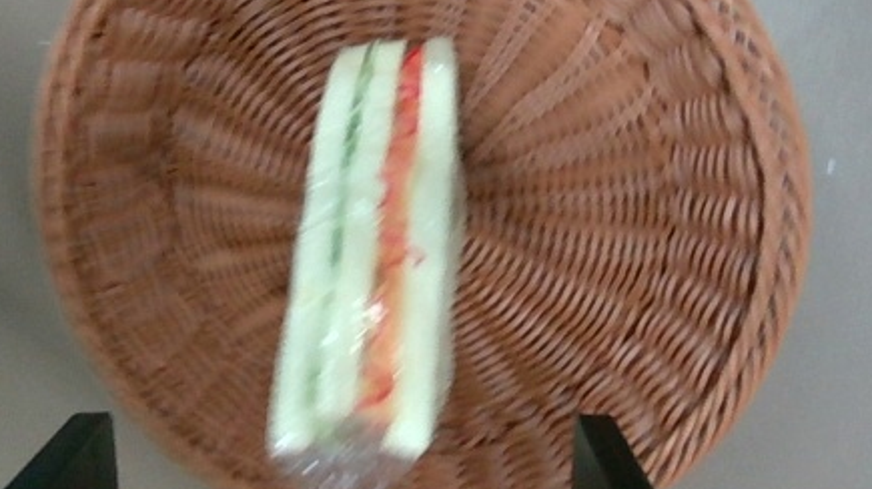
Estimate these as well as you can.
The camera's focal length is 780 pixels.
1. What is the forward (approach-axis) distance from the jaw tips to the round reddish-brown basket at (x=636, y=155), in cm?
15.5 centimetres
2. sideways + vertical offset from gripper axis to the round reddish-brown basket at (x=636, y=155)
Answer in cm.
10.4 centimetres to the right, 3.6 centimetres up
